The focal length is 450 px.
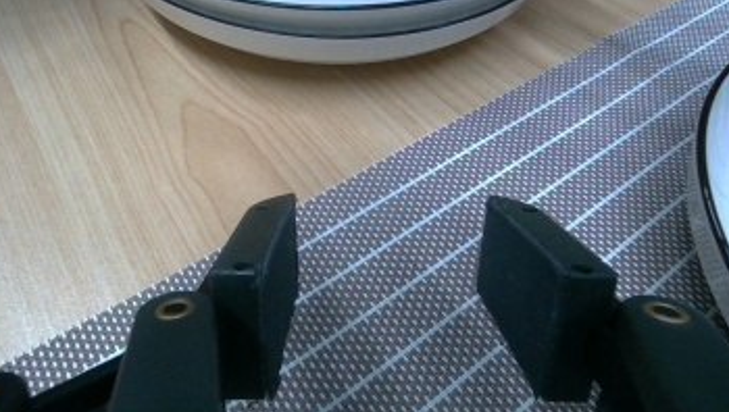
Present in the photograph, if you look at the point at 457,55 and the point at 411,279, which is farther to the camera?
the point at 457,55

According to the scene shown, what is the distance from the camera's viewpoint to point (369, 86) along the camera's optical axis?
164 millimetres

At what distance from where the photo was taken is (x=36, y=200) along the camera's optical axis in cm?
12.8

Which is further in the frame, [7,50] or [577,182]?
[7,50]

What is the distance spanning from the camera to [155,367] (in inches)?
2.11

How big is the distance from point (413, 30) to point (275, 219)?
79 mm

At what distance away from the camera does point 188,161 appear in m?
0.140

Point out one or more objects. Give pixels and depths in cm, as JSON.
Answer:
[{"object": "striped placemat", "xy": [405, 275], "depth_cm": 12.1}]

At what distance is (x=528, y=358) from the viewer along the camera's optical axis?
0.258 ft

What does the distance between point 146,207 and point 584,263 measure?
0.373 ft

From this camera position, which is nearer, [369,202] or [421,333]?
[421,333]

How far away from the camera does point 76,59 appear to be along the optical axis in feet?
0.540

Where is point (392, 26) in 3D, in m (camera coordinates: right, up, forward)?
(0.008, 0.051, 0.130)

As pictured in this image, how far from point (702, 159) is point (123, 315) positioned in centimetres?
14.3

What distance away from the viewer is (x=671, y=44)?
0.189 m

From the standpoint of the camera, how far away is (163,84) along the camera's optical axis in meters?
0.159

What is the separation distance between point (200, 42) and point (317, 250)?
0.104m

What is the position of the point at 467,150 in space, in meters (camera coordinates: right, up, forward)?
(0.033, 0.018, 0.149)
